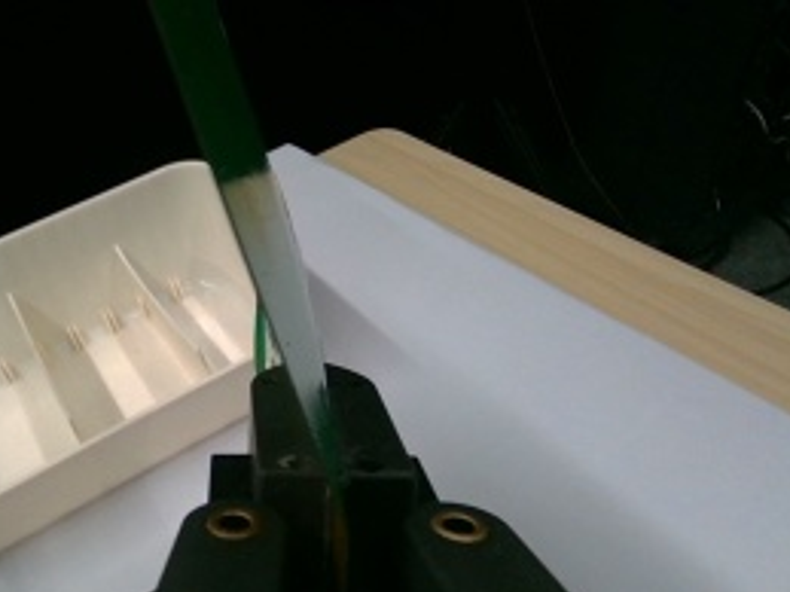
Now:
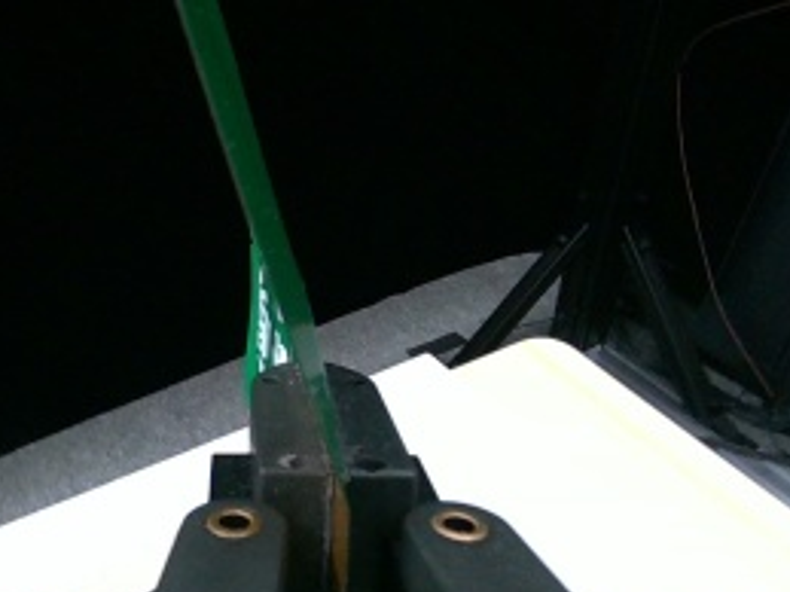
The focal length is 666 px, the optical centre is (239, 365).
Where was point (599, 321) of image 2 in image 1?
hidden
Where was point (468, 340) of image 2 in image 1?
hidden
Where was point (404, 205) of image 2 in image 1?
[299, 99]
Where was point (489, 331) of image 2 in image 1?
hidden
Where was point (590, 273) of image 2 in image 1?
[471, 145]
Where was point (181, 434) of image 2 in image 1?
hidden
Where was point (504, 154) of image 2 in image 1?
[382, 43]
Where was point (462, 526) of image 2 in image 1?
on the gripper
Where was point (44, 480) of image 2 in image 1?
hidden
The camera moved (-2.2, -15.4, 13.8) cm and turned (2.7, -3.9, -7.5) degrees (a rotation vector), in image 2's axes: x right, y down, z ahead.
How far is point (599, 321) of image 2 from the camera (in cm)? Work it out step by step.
Match in image 1: hidden, so can't triangulate
Estimated depth ~ 133.8 cm
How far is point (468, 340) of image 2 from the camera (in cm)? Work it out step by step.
Match in image 1: hidden, so can't triangulate
Estimated depth ~ 128.9 cm
